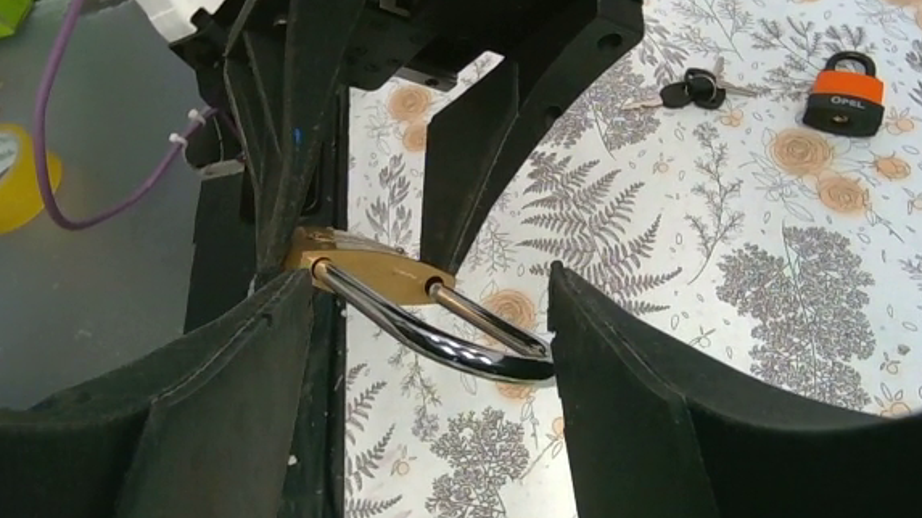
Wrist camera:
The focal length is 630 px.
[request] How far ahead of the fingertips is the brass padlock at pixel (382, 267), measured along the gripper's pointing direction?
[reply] Still 3 cm.
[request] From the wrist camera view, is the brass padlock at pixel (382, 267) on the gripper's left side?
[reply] yes
